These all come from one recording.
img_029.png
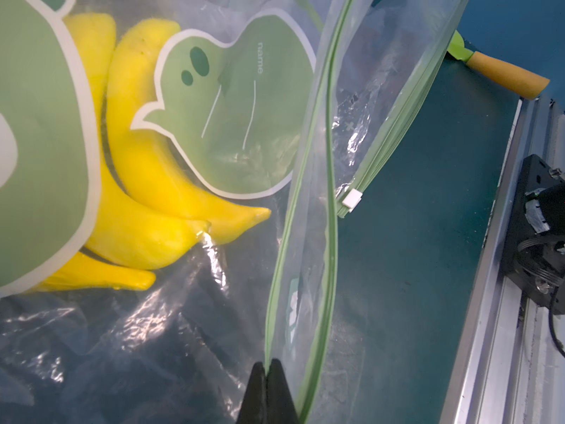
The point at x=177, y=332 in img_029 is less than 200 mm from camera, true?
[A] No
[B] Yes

B

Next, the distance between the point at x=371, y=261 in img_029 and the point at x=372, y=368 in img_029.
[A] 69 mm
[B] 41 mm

A

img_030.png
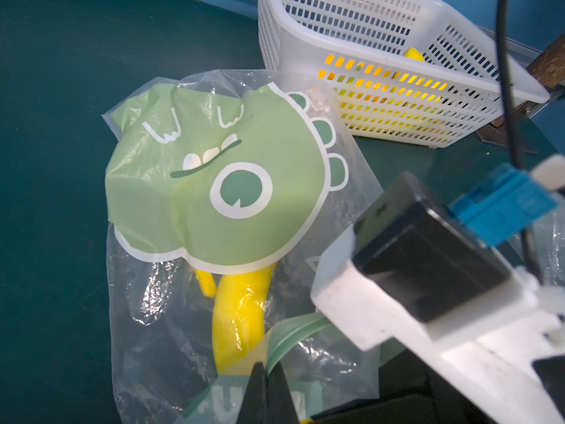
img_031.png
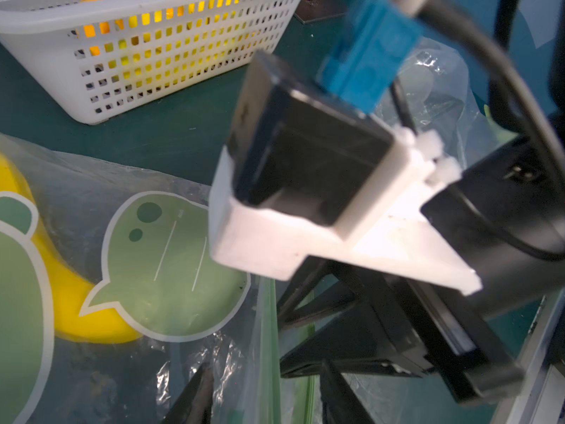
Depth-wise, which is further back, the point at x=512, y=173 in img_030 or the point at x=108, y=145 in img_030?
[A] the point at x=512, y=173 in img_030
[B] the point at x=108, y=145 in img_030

B

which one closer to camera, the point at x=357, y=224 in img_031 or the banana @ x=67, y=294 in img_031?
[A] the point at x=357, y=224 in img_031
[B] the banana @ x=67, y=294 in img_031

A

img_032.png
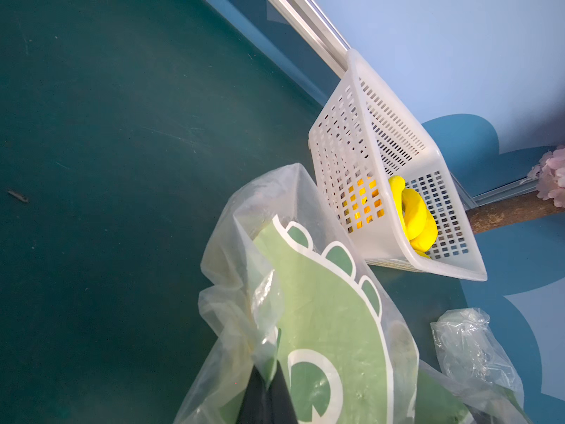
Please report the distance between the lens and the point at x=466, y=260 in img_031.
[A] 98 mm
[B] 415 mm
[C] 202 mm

A

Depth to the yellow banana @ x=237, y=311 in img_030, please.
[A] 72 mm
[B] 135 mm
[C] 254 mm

B

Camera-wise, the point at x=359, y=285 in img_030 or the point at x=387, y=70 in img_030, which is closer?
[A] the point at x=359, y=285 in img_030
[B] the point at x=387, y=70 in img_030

A

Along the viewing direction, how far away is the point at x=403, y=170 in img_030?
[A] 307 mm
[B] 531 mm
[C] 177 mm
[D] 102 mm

A

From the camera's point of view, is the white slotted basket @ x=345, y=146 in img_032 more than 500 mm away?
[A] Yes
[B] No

B

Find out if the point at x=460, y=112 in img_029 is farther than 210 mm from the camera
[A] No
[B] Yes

B

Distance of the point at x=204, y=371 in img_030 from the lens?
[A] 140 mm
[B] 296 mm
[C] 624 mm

A

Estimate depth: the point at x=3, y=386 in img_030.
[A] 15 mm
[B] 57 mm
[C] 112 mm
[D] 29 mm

C

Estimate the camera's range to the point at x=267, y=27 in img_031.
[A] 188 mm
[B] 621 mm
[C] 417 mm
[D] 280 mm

D

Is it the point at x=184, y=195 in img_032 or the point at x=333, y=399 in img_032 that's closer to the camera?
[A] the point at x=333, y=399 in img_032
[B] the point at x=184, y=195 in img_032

A

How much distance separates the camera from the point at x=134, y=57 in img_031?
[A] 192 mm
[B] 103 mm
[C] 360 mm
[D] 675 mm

A

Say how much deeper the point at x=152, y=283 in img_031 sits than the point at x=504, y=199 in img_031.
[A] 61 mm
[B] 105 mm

A

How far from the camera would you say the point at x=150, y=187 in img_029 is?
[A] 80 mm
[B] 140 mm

B

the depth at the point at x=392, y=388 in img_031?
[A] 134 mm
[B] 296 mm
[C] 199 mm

C

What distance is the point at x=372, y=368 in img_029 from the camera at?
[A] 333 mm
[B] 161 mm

B

